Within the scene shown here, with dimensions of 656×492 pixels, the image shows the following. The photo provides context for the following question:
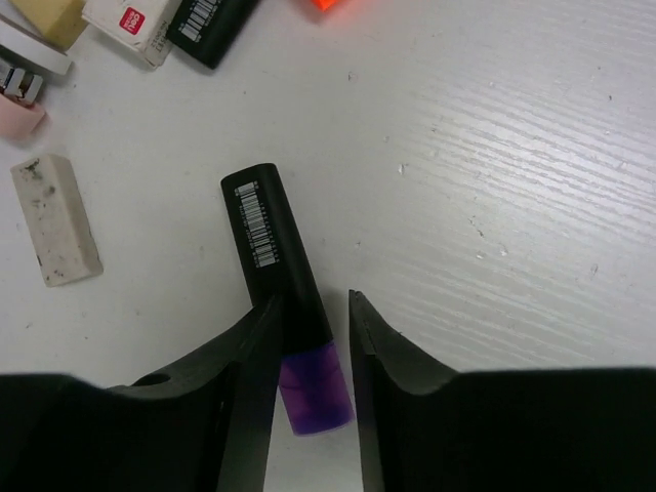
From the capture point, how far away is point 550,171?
15.0cm

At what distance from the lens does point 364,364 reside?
9.5 cm

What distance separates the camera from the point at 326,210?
0.163 metres

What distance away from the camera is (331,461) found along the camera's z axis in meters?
0.168

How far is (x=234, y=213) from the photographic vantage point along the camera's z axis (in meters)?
0.155

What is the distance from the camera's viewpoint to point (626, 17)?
0.473 ft

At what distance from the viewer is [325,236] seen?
0.163 meters

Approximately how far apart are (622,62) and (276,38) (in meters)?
0.130

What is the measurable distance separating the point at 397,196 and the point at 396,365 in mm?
90

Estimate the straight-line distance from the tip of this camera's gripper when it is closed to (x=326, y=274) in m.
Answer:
0.018

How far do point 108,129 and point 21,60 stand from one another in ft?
0.129

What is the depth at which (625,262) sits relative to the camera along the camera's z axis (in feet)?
0.487

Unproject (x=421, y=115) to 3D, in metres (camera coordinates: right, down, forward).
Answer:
(0.035, -0.051, 0.156)

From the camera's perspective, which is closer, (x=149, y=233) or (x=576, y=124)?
(x=576, y=124)

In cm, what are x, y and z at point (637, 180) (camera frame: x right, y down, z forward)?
(11.2, -2.5, 14.6)

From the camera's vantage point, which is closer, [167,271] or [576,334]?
[576,334]

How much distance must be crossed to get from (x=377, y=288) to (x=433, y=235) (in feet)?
0.099

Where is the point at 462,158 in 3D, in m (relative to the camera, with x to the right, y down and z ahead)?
(0.051, -0.035, 0.154)

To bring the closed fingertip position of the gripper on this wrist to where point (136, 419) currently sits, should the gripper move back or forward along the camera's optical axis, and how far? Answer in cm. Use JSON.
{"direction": "back", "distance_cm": 10.4}

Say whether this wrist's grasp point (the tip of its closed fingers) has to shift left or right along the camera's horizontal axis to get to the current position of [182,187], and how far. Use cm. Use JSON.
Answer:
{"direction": "left", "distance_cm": 5.7}

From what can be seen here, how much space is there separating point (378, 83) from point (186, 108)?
0.263ft

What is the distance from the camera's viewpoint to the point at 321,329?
0.498 ft

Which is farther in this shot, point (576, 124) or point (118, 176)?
point (118, 176)

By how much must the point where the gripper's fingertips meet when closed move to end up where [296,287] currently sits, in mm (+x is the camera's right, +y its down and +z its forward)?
(-7, -5, 1)

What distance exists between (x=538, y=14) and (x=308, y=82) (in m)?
0.089
